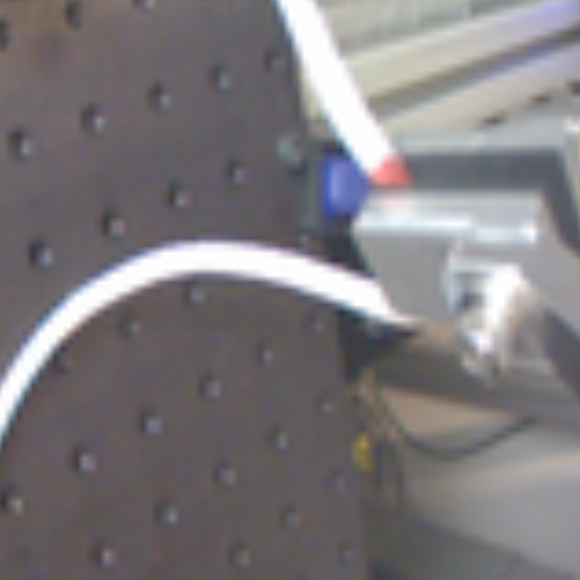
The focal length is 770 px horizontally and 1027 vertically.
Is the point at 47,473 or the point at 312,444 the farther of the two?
the point at 312,444

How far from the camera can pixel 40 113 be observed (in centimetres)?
21.4

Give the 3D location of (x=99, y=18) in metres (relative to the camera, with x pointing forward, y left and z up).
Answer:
(0.225, 0.058, 0.062)

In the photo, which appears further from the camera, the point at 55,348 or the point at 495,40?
the point at 495,40

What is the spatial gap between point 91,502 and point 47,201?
0.235 feet

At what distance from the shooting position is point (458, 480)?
3.653 ft

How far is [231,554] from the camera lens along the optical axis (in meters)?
0.274

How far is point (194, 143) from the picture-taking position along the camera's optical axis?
0.251 metres

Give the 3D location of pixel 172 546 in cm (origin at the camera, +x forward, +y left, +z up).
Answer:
(25.3, 3.9, -6.5)

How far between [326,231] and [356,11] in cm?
23.1

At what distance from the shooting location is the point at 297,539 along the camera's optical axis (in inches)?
11.42

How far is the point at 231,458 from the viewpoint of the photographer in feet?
0.876

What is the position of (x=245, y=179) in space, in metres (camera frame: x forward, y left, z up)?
(0.266, 0.015, 0.029)

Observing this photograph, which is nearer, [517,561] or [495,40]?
[495,40]

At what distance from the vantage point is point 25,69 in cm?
21.0

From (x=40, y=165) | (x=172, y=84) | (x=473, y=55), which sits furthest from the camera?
(x=473, y=55)

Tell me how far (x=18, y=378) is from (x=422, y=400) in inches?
38.40

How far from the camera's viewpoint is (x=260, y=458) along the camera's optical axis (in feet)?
0.905

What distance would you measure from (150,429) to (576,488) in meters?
0.856

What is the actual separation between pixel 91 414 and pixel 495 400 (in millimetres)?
876

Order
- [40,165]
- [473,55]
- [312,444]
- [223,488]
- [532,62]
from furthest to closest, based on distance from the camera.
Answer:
1. [532,62]
2. [473,55]
3. [312,444]
4. [223,488]
5. [40,165]

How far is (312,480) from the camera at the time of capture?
29.3 cm

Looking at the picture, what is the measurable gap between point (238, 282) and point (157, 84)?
0.059m
